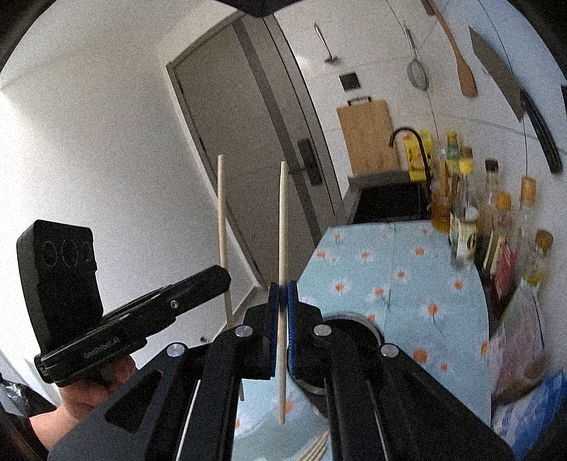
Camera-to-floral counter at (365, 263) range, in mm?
538
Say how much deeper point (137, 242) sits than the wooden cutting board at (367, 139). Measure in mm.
146
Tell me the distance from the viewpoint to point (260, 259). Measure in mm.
1834
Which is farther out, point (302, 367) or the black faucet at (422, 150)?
black faucet at (422, 150)
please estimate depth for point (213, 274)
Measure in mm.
127
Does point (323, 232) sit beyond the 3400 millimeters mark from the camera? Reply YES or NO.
NO.
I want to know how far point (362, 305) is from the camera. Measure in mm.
421
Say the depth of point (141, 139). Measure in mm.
1091
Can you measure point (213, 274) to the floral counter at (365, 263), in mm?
490
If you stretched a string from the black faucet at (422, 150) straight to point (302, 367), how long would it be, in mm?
990
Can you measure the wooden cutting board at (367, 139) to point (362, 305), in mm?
856
